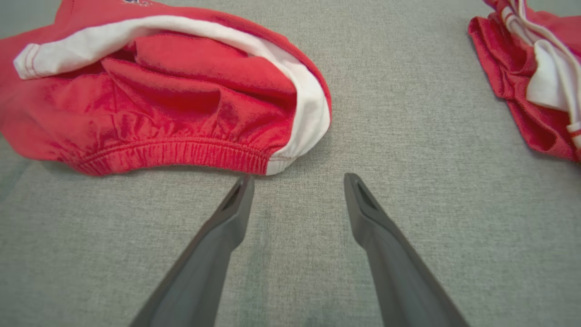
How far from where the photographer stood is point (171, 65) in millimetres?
125

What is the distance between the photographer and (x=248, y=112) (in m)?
0.12

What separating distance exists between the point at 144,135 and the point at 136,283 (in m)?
0.09

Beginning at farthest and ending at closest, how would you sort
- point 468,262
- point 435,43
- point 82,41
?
point 435,43
point 82,41
point 468,262

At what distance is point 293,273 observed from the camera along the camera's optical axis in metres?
0.12

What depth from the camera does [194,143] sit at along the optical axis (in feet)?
0.44

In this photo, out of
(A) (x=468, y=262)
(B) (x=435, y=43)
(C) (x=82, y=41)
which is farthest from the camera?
(B) (x=435, y=43)

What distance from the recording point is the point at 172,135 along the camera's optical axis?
13.8cm

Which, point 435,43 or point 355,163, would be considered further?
point 435,43

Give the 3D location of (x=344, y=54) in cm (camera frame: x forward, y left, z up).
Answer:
(19.1, -4.7, 9.2)

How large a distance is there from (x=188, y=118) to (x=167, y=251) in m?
0.08

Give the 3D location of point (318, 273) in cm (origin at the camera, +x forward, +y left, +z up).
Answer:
(11.9, -1.5, -5.9)

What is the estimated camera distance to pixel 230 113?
0.12 metres

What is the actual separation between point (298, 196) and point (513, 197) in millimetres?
129

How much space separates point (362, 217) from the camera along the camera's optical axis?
8.0 centimetres

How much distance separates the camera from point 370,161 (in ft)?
0.47

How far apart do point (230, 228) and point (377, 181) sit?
0.10 metres

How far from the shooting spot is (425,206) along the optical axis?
0.13 m

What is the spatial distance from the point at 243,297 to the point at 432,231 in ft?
0.36

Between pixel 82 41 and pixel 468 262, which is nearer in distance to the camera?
pixel 468 262

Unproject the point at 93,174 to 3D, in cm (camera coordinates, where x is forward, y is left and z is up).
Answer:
(14.0, 12.6, -0.8)

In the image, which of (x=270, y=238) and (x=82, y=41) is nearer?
(x=270, y=238)

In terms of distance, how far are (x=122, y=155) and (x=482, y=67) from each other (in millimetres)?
275
